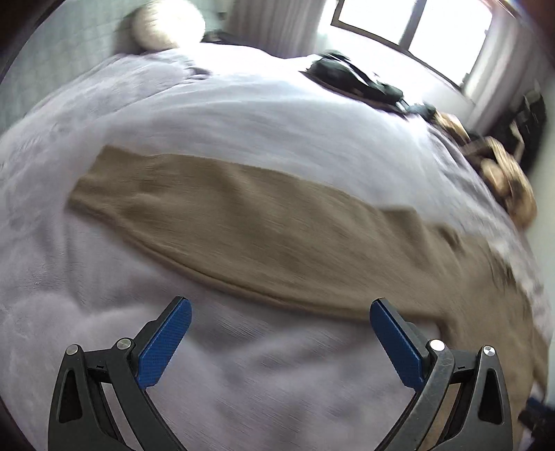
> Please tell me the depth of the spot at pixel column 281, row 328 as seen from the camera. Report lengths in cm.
12.3 centimetres.
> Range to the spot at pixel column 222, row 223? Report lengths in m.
0.152 metres.
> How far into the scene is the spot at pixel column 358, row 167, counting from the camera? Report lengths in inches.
9.8 inches.
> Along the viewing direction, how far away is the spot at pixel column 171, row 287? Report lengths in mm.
120 millimetres.
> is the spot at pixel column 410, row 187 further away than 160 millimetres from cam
Yes.
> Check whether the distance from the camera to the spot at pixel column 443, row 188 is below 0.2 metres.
No.
